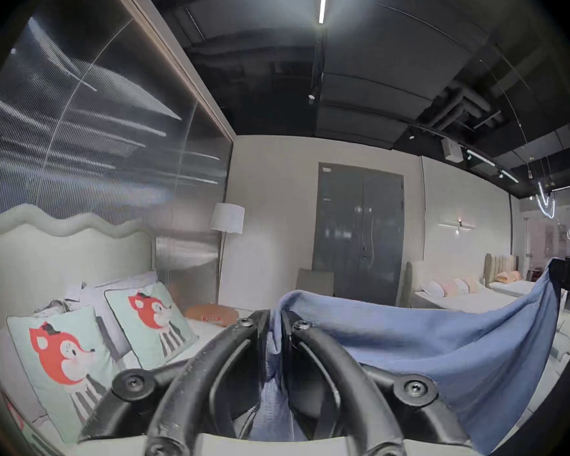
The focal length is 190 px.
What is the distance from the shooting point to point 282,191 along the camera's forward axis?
8.916 ft

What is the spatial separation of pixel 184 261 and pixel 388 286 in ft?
9.359

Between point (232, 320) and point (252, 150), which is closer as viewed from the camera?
point (232, 320)

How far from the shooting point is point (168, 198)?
1.421 m

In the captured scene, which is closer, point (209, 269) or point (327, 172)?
point (209, 269)

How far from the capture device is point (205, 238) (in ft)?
7.168

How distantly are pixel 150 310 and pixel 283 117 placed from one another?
125.29 inches

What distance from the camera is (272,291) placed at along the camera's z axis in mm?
2573

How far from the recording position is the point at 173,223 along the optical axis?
1.520 meters

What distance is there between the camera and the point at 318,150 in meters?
2.743

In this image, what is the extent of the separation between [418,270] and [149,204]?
341.0 centimetres

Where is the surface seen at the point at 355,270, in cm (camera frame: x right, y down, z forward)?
(105.1, 63.3, 261.1)

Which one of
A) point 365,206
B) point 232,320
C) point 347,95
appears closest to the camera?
point 232,320

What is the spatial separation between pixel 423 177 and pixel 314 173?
197.5 centimetres

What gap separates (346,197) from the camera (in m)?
2.682

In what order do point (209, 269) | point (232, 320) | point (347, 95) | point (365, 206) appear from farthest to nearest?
point (365, 206) > point (209, 269) > point (347, 95) > point (232, 320)

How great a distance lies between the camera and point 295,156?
9.031 feet

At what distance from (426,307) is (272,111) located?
3858 mm

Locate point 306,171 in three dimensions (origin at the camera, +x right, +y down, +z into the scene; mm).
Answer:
(321, -862, 2727)

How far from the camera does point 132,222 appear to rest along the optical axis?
97.8 cm

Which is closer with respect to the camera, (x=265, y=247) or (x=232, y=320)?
(x=232, y=320)

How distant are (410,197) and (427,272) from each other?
4.082 ft

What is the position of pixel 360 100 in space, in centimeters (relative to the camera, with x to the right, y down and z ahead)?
(89.9, -151.4, 175.4)
